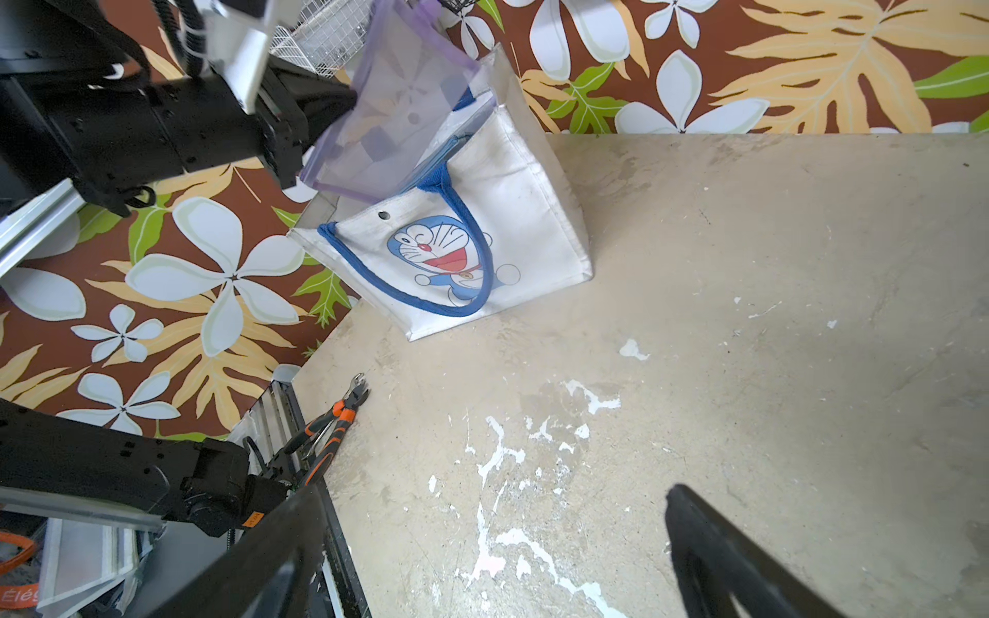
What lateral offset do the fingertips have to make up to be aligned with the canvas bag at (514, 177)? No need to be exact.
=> It's 0.02 metres right.
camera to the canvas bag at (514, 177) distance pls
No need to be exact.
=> That's 0.36 metres.
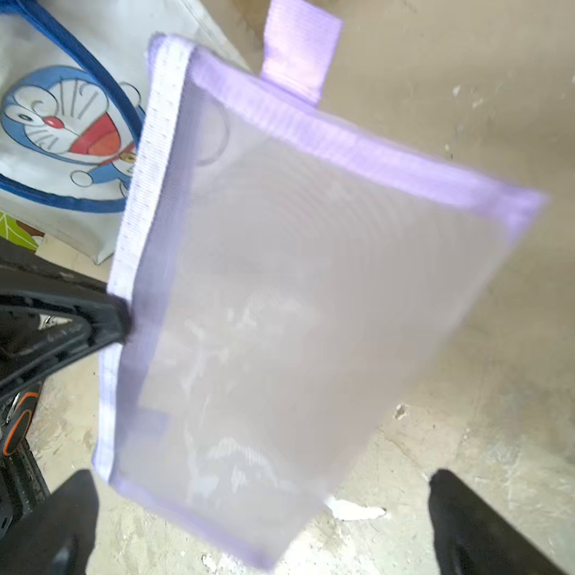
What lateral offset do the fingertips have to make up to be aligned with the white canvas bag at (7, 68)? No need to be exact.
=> It's 0.20 metres left.
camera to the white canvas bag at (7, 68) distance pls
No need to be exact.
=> That's 0.28 metres.
